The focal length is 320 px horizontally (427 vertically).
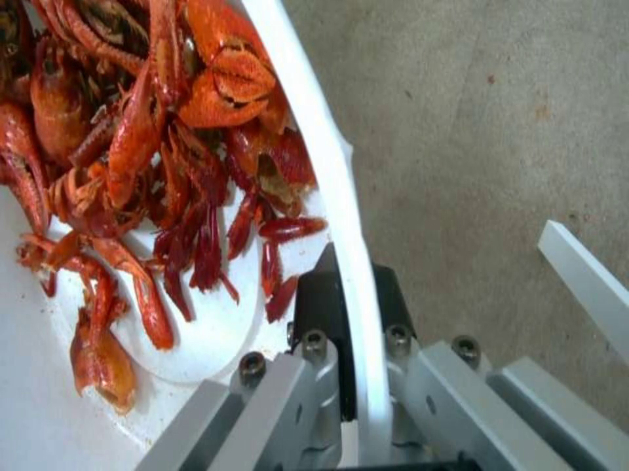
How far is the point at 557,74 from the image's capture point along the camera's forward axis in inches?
23.57

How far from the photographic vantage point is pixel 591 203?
64.0cm

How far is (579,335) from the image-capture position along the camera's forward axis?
69.7cm

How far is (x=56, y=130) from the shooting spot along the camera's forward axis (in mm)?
164

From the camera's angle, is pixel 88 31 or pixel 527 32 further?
pixel 527 32

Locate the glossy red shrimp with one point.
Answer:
[151,151]

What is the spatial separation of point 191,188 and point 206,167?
0.58 inches

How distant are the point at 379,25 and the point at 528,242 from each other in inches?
18.09

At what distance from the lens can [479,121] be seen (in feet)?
2.10

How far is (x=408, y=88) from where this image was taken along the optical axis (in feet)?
2.14

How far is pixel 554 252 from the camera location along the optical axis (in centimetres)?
60.8

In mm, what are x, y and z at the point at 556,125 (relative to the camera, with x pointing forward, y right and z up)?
(618, 470, 159)

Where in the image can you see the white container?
[327,151]

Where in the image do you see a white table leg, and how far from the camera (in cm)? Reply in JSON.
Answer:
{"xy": [589, 281], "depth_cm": 49.2}

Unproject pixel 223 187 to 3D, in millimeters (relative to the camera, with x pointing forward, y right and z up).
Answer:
(167, -48, 19)

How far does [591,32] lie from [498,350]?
1.661ft

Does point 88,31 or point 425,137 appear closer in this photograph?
point 88,31

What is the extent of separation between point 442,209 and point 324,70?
337mm

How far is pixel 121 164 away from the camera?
150mm
